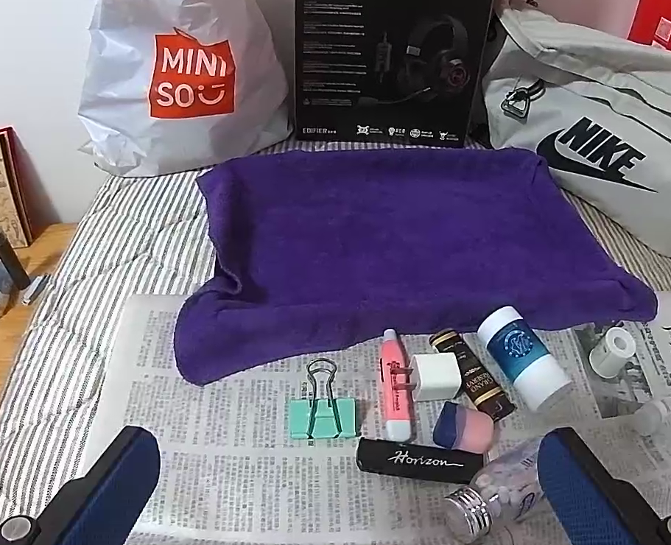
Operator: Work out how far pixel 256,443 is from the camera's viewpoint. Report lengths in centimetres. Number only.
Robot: 27.2
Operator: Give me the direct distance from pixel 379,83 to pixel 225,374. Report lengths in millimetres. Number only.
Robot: 359
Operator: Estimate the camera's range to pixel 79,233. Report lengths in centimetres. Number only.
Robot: 42.0
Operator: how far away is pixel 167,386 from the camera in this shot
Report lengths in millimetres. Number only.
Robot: 298
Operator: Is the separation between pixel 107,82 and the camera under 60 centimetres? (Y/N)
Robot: Y
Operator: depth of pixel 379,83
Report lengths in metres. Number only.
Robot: 0.481
